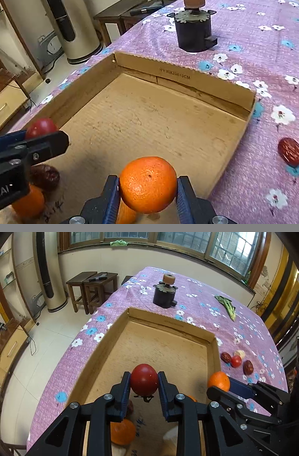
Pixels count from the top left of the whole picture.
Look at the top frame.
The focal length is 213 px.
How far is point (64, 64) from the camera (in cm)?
195.2
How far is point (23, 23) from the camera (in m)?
1.533
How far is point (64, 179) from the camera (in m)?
0.207
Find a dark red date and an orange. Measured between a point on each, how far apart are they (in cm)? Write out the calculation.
Dark red date: pixel (45, 176), depth: about 19.0 cm
Orange: pixel (148, 184), depth: about 11.0 cm
Gap across the image: about 10.3 cm
Depth gap = 19.0 - 11.0 = 8.0 cm
Straight-line distance = sqrt(gap across the image^2 + depth gap^2) = sqrt(10.3^2 + 8.0^2) = 13.0 cm
